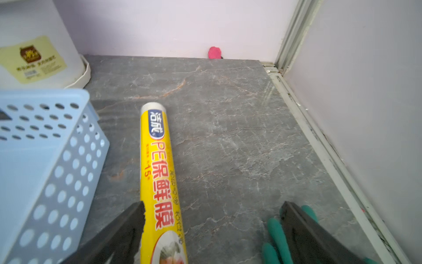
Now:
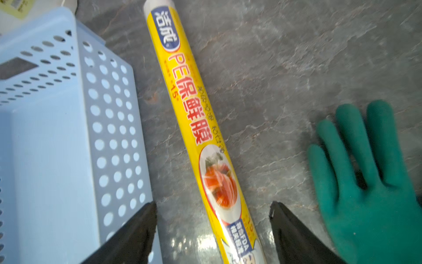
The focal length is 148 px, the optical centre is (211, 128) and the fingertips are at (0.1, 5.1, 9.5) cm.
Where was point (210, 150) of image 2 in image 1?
[169, 238]
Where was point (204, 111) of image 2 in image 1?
[171, 194]
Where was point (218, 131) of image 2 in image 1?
[180, 218]
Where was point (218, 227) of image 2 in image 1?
out of view
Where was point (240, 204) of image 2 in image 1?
out of view
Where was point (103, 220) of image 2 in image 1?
out of view
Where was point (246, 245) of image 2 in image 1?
out of view
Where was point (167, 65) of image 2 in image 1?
[148, 148]
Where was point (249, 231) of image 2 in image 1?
out of view
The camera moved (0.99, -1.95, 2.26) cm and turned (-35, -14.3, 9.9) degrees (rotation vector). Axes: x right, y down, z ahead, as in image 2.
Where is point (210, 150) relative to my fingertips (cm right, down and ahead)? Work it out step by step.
In image 1: (169, 238)
Lens distortion: small, but non-square pixels can throw off triangulation
Depth by eye: about 14.2 cm
Right of the camera = (x - centre x) * depth / focal length = (210 - 211) * 14.2 / 148 = -0.1 cm
Down from the camera = (y - centre y) * depth / focal length = (150 - 128) * 14.2 / 148 = 2.1 cm
From the fingertips = (right, down, depth) - fingertips = (-0.1, 2.1, 14.2) - (0.1, 5.1, 9.5) = (-0.2, -3.0, 4.7) cm
Between the fingers? no
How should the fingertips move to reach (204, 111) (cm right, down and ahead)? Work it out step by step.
In image 1: (171, 194)
Lens distortion: small
Corrected for the turn = (171, 194) rotated by (35, 14.3, -9.9) degrees = (214, 101)
Shift in x = 214 - 204 = 10 px
Pixels from centre = 214 - 211 = 3 px
Depth = (focal length * move right - pixels from centre * move ahead) / shift = (148 * 0.99 - 3 * 2.26) / 10 = (146.52 - 6.78) / 10 = 139.74 / 10 = 14.0 cm
Right of the camera = (x - centre x) * depth / focal length = (204 - 211) * 14.0 / 148 = -0.7 cm
Down from the camera = (y - centre y) * depth / focal length = (111 - 128) * 14.0 / 148 = -1.6 cm
From the fingertips = (right, down, depth) - fingertips = (-0.7, -1.6, 14.0) - (0.1, 5.1, 9.5) = (-0.8, -6.7, 4.5) cm
Between the fingers? no
